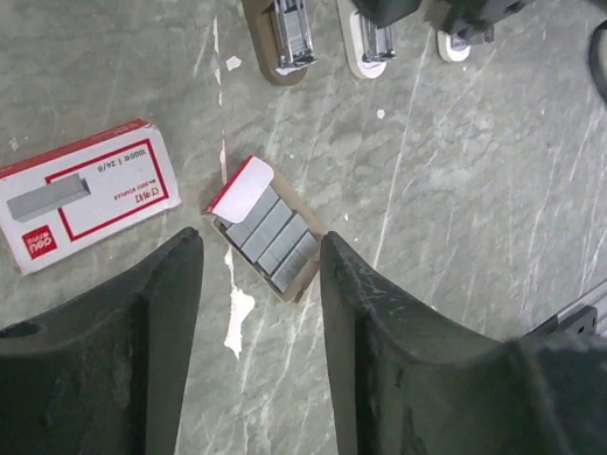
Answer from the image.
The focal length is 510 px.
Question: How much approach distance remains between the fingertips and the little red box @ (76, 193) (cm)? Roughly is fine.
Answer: Roughly 3 centimetres

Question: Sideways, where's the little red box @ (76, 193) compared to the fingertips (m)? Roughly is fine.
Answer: 0.07 metres to the left

